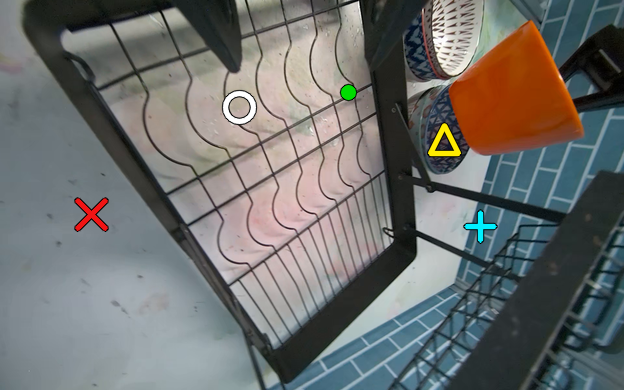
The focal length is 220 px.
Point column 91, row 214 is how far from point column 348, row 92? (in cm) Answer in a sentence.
The distance is about 30.9 centimeters.
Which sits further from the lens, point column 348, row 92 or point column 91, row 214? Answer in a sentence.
My answer is point column 348, row 92.
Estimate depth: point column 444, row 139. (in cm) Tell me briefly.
Depth: 30.0 centimeters.
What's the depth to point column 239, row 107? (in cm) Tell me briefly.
Roughly 23.1 centimeters from the viewpoint.
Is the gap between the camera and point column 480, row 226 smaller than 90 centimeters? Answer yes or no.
Yes
